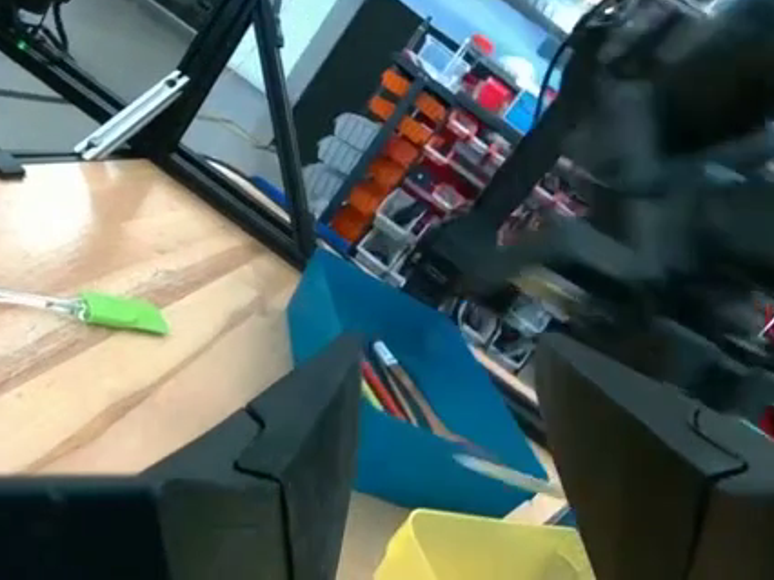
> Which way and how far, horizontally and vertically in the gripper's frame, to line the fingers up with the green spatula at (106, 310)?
It's 20.4 cm left and 11.7 cm down in the gripper's frame.
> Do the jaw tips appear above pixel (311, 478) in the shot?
Yes.
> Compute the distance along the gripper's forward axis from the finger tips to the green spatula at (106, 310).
26.2 cm or so.
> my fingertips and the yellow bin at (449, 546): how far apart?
26.9 cm from the fingertips.
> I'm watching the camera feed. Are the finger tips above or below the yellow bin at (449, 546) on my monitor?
In the photo, the finger tips are above the yellow bin at (449, 546).
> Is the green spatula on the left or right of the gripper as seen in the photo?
From what I can see, left.
